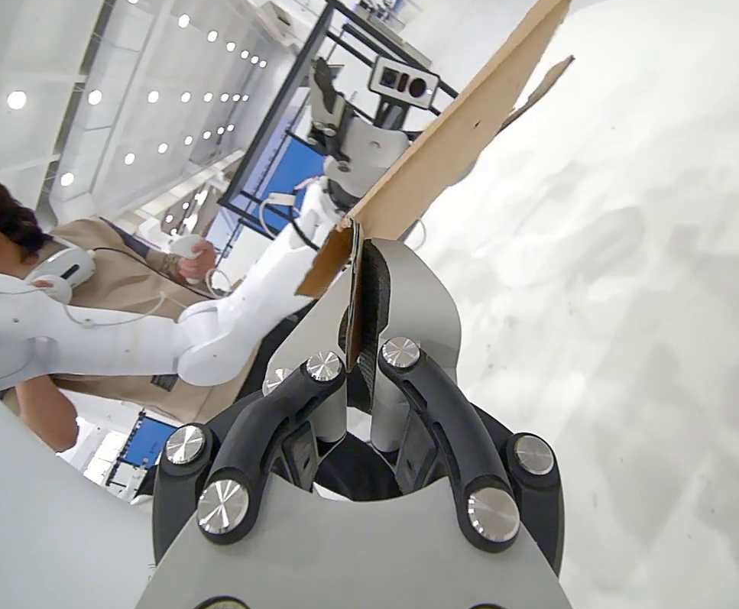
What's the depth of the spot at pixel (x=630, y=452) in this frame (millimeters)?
231 mm or so.
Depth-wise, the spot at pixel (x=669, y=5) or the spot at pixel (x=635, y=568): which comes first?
The spot at pixel (x=635, y=568) is nearer the lens.
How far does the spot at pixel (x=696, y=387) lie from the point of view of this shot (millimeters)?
About 211 mm from the camera.
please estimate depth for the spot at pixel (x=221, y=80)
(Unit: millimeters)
Somewhere near 5221 mm.
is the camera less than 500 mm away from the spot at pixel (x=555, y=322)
yes
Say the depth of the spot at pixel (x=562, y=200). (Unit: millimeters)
It's about 375 mm away.
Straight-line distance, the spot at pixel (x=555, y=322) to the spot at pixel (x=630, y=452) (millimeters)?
About 121 mm apart.
